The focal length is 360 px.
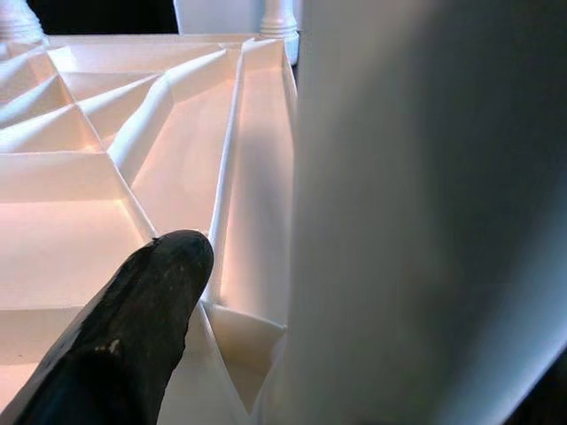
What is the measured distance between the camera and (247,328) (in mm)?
101

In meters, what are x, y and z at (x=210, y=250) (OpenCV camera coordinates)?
(-0.021, 0.012, 0.102)

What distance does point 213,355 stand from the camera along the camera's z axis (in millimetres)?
94

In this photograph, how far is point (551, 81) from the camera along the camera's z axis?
0.315ft

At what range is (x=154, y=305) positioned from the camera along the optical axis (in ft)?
0.220

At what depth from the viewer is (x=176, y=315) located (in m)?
0.073

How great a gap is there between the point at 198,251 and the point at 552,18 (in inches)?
4.53

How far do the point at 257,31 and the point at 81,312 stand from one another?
52.2 centimetres

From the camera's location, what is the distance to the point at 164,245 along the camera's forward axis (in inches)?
3.38

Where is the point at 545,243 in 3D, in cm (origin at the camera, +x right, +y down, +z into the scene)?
(8.0, 1.1, 10.8)

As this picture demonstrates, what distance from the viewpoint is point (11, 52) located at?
0.326 m

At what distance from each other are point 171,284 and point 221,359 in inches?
1.37

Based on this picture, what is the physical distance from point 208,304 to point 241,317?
0.012m

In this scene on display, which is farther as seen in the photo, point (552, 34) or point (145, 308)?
point (552, 34)

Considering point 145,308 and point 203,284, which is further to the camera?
point 203,284

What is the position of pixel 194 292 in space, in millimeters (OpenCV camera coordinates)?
(-21, 20, 85)

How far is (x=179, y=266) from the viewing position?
79mm

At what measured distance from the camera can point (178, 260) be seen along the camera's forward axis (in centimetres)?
8.0

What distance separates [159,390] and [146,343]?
0.012m
